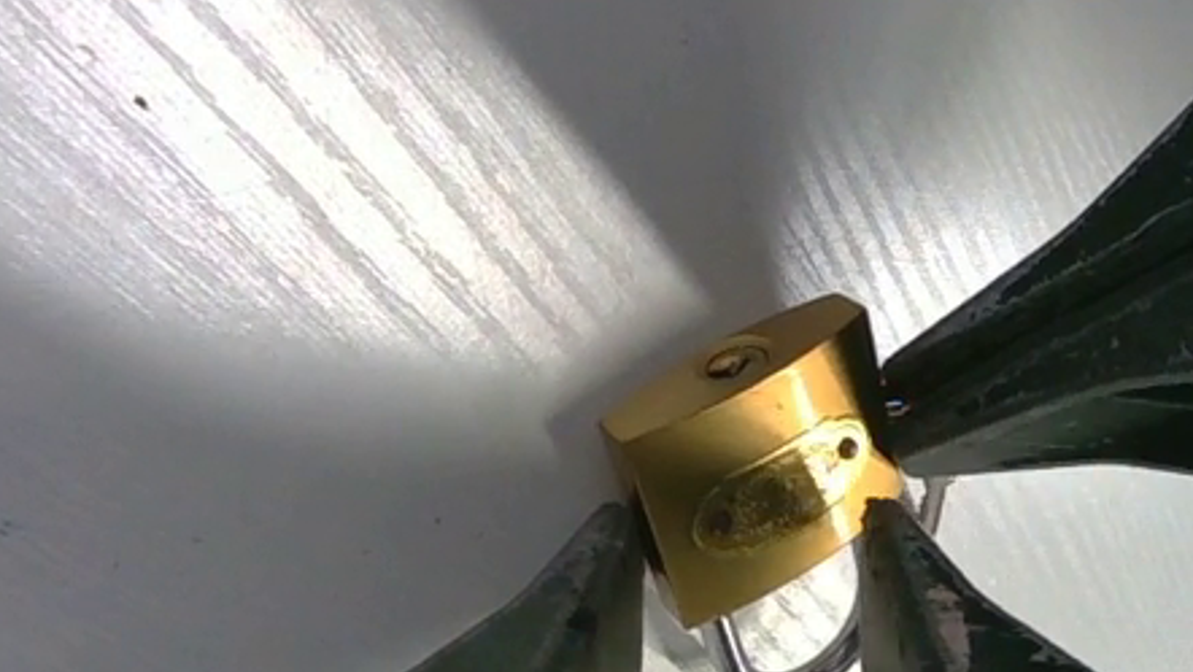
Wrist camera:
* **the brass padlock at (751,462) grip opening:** 1.2 inches
